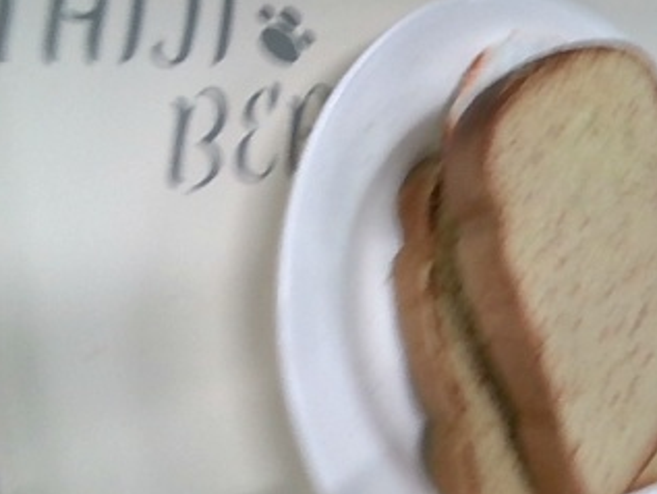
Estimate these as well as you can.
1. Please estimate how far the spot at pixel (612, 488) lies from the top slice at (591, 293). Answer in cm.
~6.7 cm
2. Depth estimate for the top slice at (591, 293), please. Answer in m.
~0.262 m
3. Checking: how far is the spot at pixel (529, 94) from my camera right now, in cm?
~25.1 cm
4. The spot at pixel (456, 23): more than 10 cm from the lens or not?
Yes
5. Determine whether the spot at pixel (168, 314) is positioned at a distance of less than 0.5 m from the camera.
Yes
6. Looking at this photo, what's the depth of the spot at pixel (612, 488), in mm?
~265 mm
